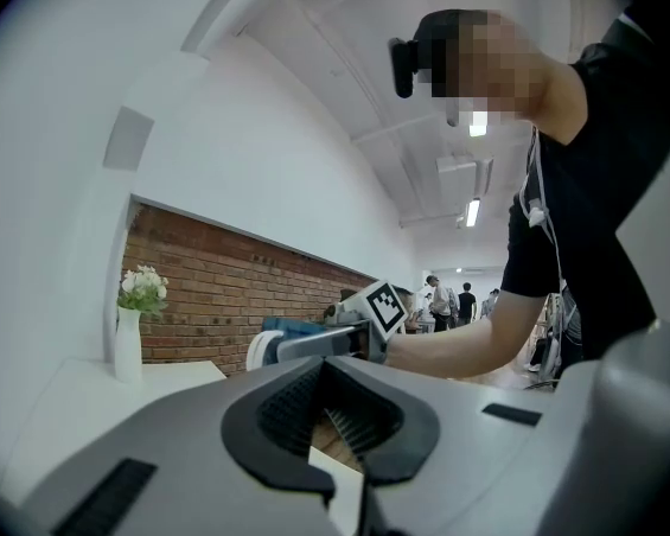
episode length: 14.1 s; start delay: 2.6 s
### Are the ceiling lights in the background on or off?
The ceiling lights are on.

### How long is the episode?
14.1 s

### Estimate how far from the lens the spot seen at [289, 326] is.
0.5 ft

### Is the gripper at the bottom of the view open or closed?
The gripper's jaws look partly open, with a gap between them.

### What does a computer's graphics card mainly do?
It processes and produces the images shown on the screen.

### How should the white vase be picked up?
Grip it gently around its body and keep it upright so that it doesn't tip or spill.

